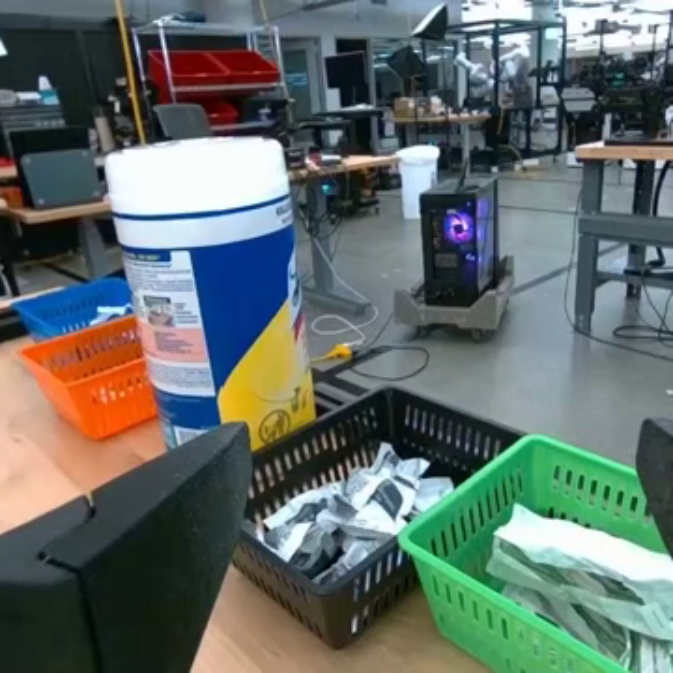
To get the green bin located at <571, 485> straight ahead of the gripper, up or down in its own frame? down
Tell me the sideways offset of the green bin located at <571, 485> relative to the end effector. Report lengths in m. 0.086 metres to the right
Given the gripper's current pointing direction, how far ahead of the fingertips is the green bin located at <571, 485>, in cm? about 17.3 centimetres
